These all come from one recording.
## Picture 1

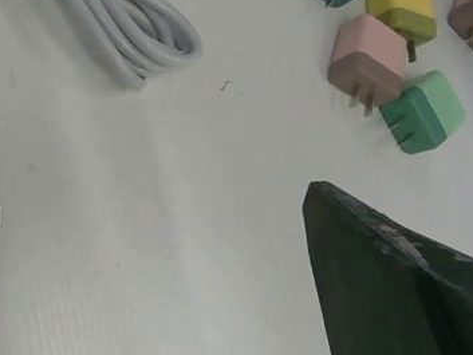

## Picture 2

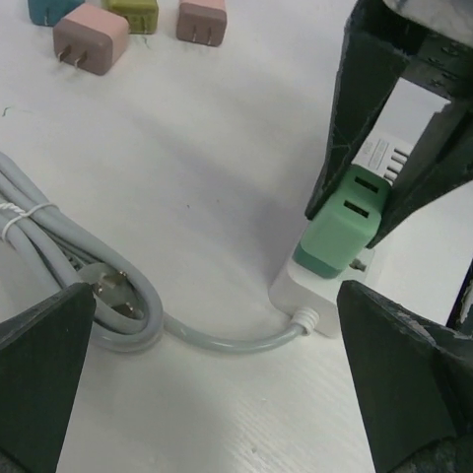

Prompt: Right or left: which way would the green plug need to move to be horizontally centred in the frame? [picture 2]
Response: left

